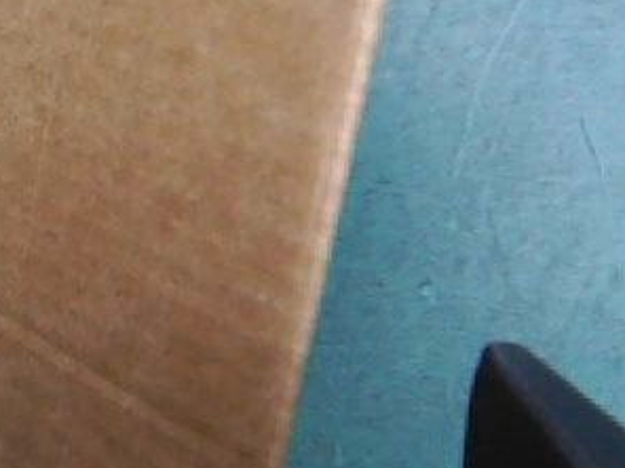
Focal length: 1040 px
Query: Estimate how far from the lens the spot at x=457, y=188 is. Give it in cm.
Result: I'd estimate 23.3 centimetres.
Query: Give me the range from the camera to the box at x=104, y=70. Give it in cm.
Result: Estimated at 13.1 centimetres.
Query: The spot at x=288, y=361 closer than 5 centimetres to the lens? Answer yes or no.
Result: no
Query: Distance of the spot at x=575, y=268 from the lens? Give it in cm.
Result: Its depth is about 23.7 centimetres.
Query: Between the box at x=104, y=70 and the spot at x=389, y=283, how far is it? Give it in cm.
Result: They're about 11.9 centimetres apart.
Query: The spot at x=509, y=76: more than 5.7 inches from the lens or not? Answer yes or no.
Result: yes
